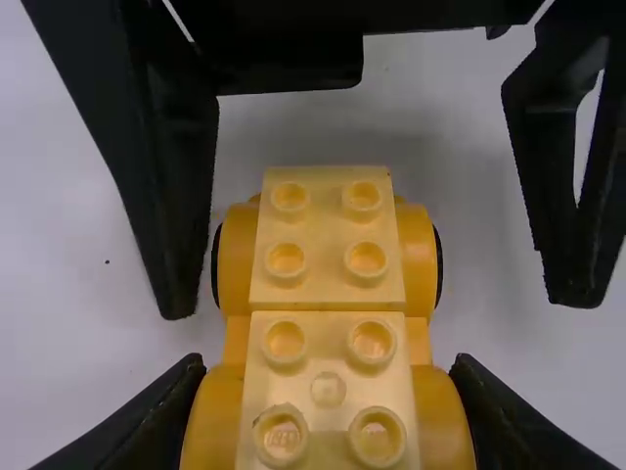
- Depth reading at the block at 329,403? (in cm)
= 6.6
